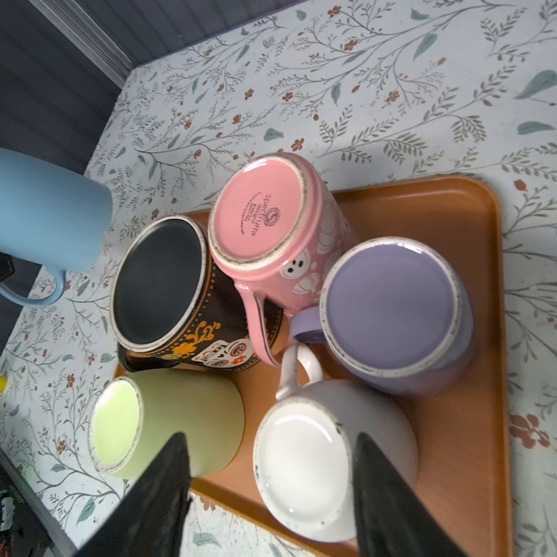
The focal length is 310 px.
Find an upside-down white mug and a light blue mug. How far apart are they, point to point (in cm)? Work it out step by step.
Upside-down white mug: at (303, 463), depth ≈ 14.7 cm
Light blue mug: at (19, 206), depth ≈ 23.3 cm
Gap across the image ≈ 24.1 cm
Depth gap = 23.3 − 14.7 = 8.6 cm
Total distance = √(gap across the image² + depth gap²) = √(24.1² + 8.6²) = 25.6 cm
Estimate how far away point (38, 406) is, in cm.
45.5
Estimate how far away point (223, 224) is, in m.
0.211
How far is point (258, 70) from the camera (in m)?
0.453
